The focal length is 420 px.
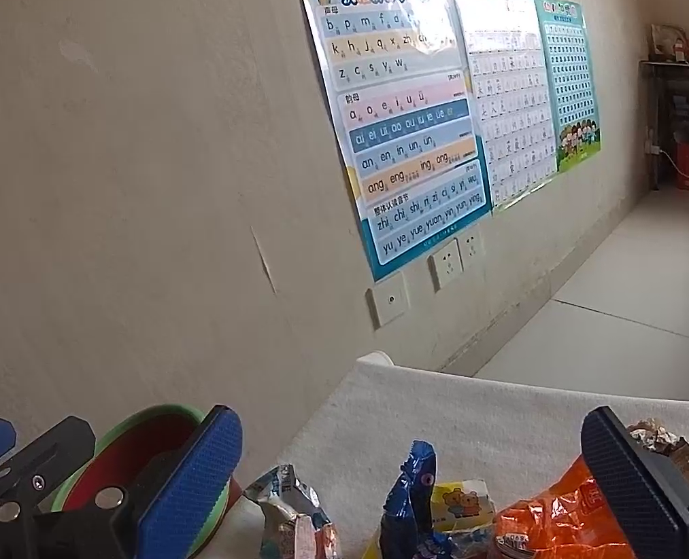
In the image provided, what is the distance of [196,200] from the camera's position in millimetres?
563

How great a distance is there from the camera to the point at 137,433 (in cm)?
46.4

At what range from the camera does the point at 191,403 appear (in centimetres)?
61.0

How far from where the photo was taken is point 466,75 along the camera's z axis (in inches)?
32.47

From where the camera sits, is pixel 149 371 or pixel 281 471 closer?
pixel 281 471

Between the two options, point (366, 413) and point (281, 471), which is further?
point (366, 413)

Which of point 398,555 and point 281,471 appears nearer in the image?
point 398,555

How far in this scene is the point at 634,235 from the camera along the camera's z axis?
4.683ft

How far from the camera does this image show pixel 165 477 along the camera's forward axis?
0.075 meters

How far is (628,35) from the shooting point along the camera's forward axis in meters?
1.393

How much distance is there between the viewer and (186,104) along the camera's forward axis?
1.710 feet

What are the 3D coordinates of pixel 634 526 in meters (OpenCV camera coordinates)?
(0.056, 0.050, 0.058)

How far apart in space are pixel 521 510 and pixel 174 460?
0.676ft

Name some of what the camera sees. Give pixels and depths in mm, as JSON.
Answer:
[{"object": "orange bag", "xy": [555, 530], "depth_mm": 187}, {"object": "dark blue wrapper", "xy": [413, 523], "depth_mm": 183}, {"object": "pinyin chart", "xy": [405, 124], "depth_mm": 757}]

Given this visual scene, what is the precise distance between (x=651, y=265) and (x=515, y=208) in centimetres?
68.5

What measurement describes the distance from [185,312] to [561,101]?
1190 mm

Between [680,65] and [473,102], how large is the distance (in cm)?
181.1

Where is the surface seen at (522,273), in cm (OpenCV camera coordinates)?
(50.1, -2.0, 111.0)
